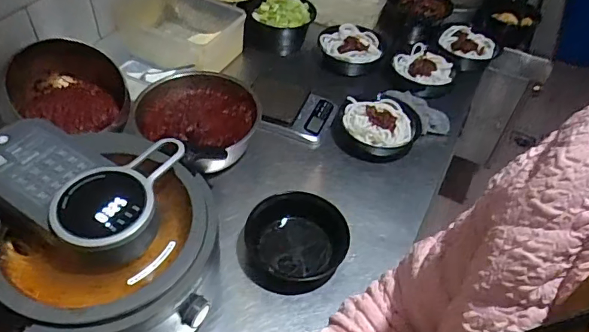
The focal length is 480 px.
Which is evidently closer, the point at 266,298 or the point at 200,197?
the point at 200,197

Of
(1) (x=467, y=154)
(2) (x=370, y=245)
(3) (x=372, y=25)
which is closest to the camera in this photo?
(2) (x=370, y=245)

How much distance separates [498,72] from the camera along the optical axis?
138.0cm

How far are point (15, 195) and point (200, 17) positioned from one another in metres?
0.814

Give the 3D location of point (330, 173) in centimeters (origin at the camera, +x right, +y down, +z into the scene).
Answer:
(7.4, 1.5, 97.0)

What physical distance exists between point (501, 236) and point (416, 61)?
1.027 metres

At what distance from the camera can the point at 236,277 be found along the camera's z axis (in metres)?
0.800

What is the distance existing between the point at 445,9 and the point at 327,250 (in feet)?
2.934

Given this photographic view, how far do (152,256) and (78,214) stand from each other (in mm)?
104

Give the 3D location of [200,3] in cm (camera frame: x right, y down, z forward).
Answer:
(-24.9, -42.9, 125.5)

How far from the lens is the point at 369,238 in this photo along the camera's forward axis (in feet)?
2.839

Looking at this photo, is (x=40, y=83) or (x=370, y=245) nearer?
(x=370, y=245)

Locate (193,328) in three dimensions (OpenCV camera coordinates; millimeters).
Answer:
(-137, 218, 641)

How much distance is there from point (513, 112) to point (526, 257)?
4.670ft

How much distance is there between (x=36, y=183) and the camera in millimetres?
601

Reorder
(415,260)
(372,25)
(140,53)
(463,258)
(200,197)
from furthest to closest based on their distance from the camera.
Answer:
(372,25) > (140,53) > (200,197) > (415,260) > (463,258)

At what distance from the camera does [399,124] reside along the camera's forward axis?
996 millimetres

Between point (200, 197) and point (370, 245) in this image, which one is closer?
point (200, 197)

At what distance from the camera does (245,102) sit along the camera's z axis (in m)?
1.003

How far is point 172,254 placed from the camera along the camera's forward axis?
0.625 m

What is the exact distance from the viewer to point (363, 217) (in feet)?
2.956

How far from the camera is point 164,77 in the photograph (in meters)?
1.035

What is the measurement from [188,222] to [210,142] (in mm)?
312
